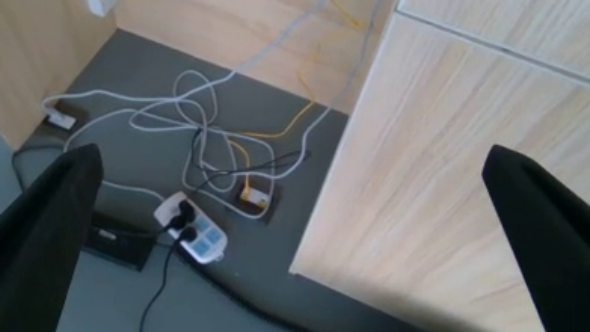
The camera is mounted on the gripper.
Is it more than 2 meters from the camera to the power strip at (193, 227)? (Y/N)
N
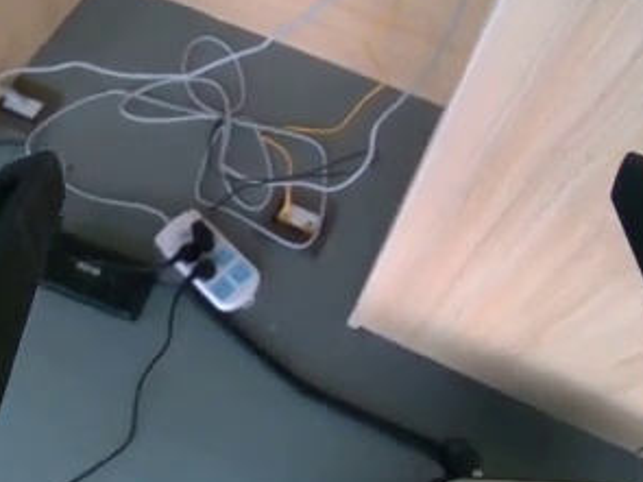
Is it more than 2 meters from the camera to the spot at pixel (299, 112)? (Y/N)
N
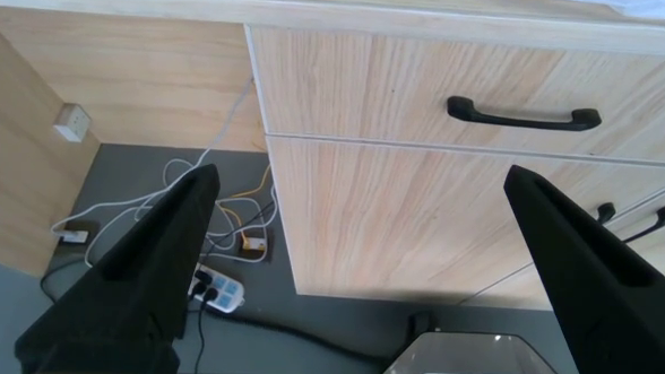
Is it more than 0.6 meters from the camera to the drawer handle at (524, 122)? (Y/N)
N
